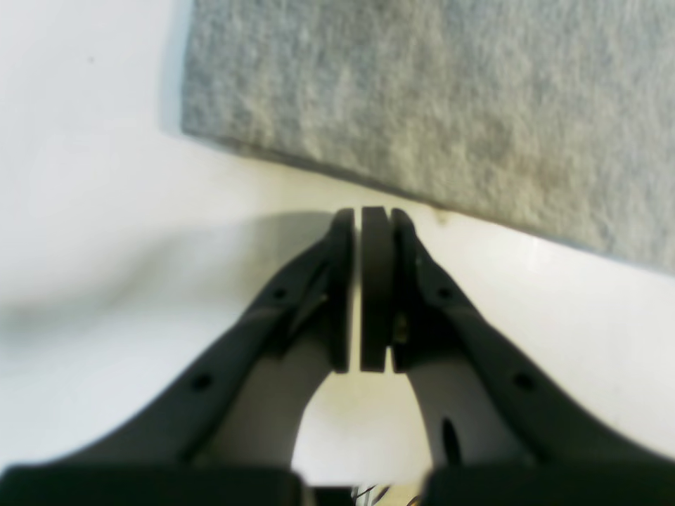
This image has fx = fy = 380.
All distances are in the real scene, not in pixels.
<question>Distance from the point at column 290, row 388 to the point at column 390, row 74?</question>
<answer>~9.6 cm</answer>
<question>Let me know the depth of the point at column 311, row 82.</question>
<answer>I'd estimate 11.3 cm.</answer>
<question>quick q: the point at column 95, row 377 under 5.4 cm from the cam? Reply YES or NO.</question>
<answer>NO</answer>
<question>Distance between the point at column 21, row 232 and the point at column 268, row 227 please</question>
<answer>The distance is about 6.0 cm.</answer>
